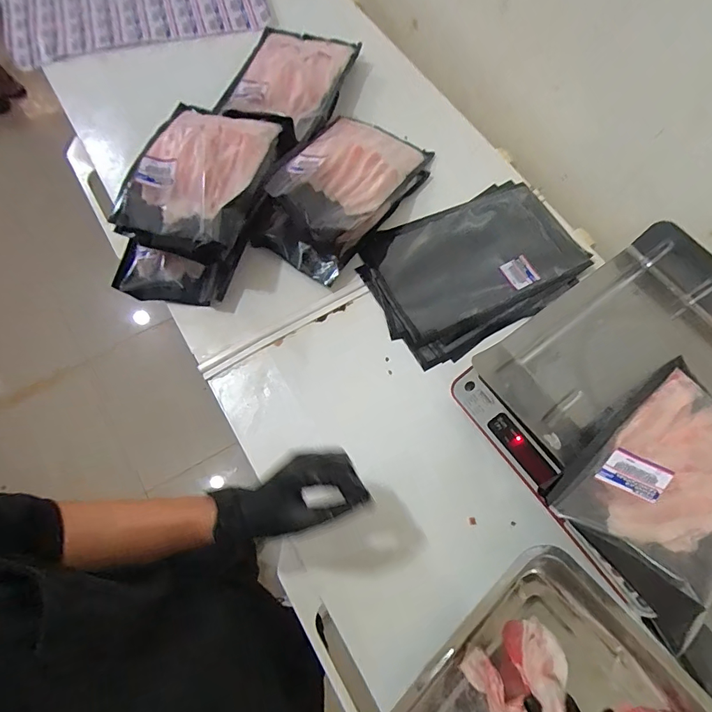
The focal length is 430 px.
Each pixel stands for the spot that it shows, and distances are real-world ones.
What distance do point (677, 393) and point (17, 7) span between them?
1.375 meters

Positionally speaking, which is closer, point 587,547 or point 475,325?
point 587,547

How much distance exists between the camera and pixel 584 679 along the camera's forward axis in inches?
20.00

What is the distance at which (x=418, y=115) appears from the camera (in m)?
0.900

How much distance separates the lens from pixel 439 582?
0.537m

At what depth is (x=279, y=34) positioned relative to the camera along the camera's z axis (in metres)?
0.834

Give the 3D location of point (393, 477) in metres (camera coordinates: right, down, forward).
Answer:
(0.053, 0.169, 0.598)

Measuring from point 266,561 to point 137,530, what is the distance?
0.470 ft

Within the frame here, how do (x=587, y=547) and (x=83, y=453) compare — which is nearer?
(x=587, y=547)

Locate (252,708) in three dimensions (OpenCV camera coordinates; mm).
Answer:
(-100, 340, 415)

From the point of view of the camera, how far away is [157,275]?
647 millimetres

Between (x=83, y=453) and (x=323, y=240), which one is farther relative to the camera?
(x=83, y=453)

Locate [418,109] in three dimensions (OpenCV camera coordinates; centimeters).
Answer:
(13.1, -51.5, 89.9)

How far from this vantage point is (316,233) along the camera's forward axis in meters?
0.668

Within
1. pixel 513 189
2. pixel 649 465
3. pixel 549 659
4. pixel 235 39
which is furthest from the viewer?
pixel 235 39

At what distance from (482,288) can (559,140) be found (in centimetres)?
35.8

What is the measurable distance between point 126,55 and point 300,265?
56.0 centimetres

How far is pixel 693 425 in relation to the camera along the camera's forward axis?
1.597 feet

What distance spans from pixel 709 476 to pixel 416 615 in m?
0.363

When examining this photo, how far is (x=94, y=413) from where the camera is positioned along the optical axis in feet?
6.889

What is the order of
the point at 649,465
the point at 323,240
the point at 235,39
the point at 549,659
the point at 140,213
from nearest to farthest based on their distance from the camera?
1. the point at 649,465
2. the point at 549,659
3. the point at 140,213
4. the point at 323,240
5. the point at 235,39

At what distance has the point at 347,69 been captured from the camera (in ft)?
2.682

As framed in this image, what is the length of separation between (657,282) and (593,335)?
0.420 feet
